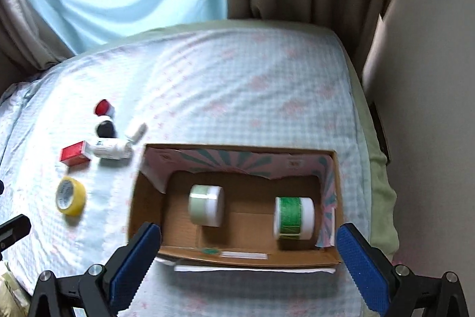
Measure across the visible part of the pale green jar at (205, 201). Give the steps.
Real size ~ 6.7 cm
Endpoints: (204, 226), (207, 185)
Size in the image = sqrt((207 - 204)**2 + (226 - 185)**2) = 41 px
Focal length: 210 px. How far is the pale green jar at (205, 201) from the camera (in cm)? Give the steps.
Depth = focal length * real size / size in the image = 210 * 6.7 / 41 = 34.3 cm
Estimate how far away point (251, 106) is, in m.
0.46
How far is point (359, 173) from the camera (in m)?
0.37
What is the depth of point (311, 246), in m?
0.33
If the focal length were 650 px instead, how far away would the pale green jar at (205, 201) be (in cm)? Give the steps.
Depth = focal length * real size / size in the image = 650 * 6.7 / 41 = 106.2 cm
